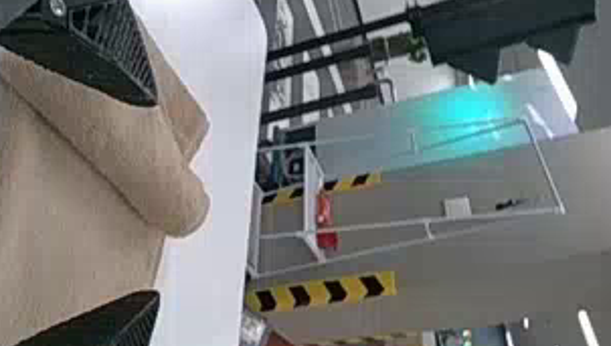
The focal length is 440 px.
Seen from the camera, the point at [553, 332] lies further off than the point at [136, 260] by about 695 cm.
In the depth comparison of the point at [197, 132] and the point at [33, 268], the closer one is the point at [33, 268].
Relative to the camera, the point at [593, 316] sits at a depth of 510 cm.
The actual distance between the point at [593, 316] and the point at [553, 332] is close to 255 cm.
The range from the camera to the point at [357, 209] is 241 cm.
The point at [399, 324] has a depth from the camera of 251 cm.
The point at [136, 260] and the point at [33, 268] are 9 cm apart.
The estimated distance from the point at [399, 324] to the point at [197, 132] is 237 cm.
